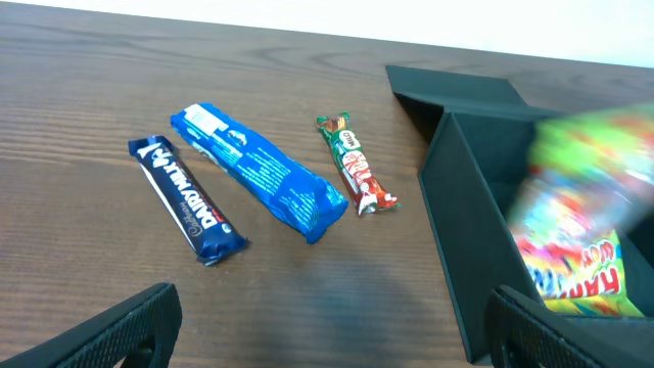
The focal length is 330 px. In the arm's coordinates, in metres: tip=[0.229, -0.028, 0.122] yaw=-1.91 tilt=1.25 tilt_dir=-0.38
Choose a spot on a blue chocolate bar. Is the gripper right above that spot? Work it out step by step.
Blue chocolate bar: pixel (305, 202)
Going straight down, the gripper lands: below the picture
Offset right in the picture: about -0.005 m
Offset up in the picture: about 0.128 m
Picture right, in the arm's axes = (cos(yaw), sin(yaw)) = (cos(-1.91), sin(-1.91)) = (-0.333, -0.943)
Picture up, in the arm's axes = (-sin(yaw), cos(yaw)) = (0.943, -0.333)
Move = offset right * picture right + offset up * picture up = -0.005 * (-0.333, -0.943) + 0.128 * (0.943, -0.333) = (0.122, -0.038) m
Goal = tip + move = (0.229, -0.028) + (0.122, -0.038) = (0.351, -0.066) m
Length of the move = sqrt(0.122^2 + (-0.038)^2) = 0.128 m
Lined up (within 0.02 m)? 0.128 >= 0.02, so no
